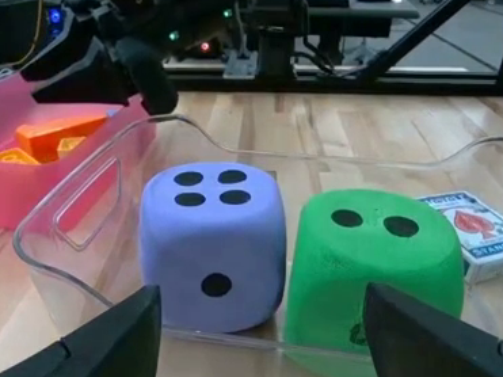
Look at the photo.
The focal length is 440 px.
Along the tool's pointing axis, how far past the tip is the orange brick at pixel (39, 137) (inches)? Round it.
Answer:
Around 15 inches.
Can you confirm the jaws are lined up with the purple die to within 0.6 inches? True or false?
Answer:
False.
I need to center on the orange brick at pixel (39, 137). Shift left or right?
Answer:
Left.
